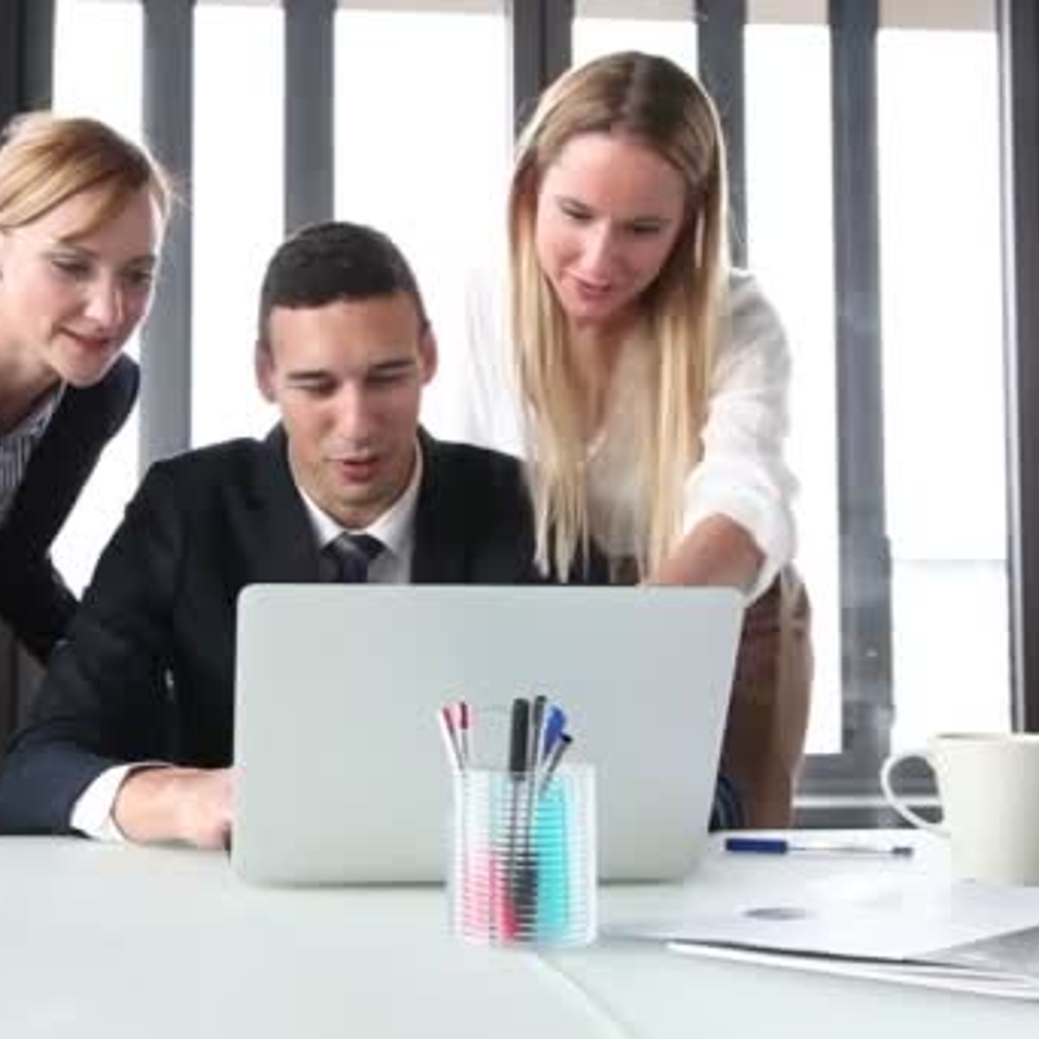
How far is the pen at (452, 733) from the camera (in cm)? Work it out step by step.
Edge pixels: (453, 702), (455, 771)
Real size across the view ~ 3.8 cm
Apparent size = sqrt((455 - 453)**2 + (771 - 702)**2) = 69 px
Focal length ~ 1720 px
Distance = focal length * real size / apparent size = 1720 * 3.8 / 69 = 94.7 cm
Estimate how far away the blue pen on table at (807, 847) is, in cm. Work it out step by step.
Edge pixels: (722, 844), (914, 848)
Real size across the view ~ 13.9 cm
Apparent size = sqrt((914 - 722)**2 + (848 - 844)**2) = 192 px
Distance = focal length * real size / apparent size = 1720 * 13.9 / 192 = 124.5 cm
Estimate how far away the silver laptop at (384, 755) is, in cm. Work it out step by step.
Edge pixels: (233, 736), (724, 736)
Real size across the view ~ 28.7 cm
Apparent size = 724 - 233 = 491 px
Distance = focal length * real size / apparent size = 1720 * 28.7 / 491 = 100.5 cm
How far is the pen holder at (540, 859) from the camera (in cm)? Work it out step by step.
Edge pixels: (562, 763), (562, 947)
Real size across the view ~ 9.4 cm
Apparent size = 947 - 763 = 184 px
Distance = focal length * real size / apparent size = 1720 * 9.4 / 184 = 87.9 cm
